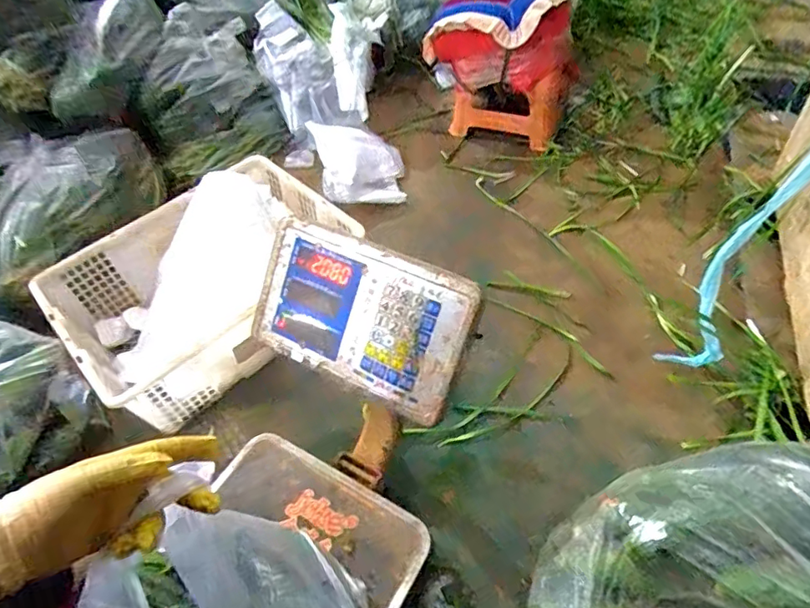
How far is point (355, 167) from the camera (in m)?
1.207
